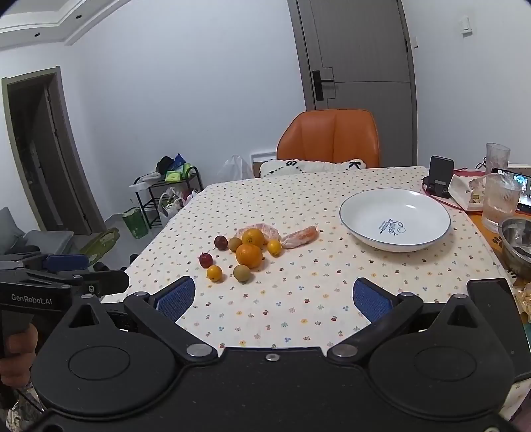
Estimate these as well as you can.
To pick up one of the fruits, how wide is it across?

4.4 centimetres

Which is the far one, the door or the fruits?

the door

In this picture, how far from the camera is the white bowl?

44.4 centimetres

